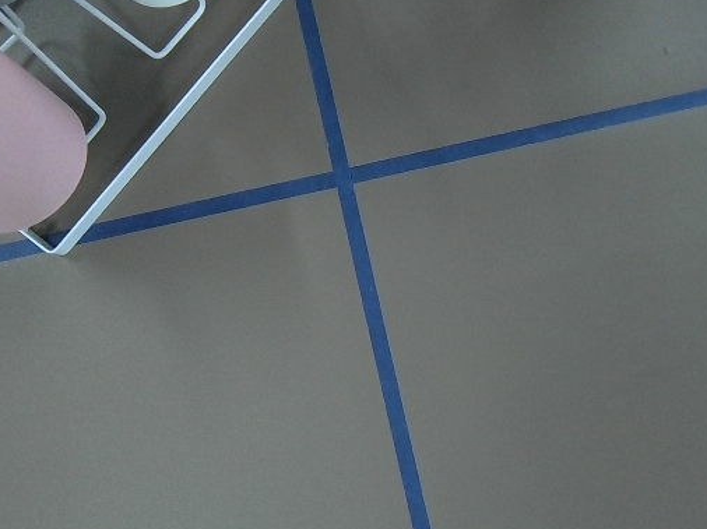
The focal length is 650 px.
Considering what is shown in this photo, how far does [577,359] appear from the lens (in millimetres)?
373

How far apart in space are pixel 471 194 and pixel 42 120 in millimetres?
226

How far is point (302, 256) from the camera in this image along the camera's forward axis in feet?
1.256

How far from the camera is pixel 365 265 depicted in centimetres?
38.1

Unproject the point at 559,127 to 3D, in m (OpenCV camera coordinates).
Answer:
(0.122, -0.081, 0.382)

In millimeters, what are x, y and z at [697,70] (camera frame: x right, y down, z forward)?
(206, -116, 381)

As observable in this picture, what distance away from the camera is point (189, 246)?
386 millimetres

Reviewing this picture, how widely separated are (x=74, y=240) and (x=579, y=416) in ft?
1.020

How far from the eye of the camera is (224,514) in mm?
375

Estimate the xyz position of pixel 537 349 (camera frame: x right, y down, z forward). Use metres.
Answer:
(0.107, 0.050, 0.375)

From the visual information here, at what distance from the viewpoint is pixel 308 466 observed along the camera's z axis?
0.375m

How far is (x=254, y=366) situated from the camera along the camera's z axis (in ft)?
1.246

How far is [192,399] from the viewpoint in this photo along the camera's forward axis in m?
0.380

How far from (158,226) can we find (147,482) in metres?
0.148

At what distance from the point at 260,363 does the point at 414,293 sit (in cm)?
9.8

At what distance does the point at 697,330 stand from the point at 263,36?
309 mm

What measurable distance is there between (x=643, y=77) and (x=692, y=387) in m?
0.186

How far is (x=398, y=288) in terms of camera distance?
0.380m
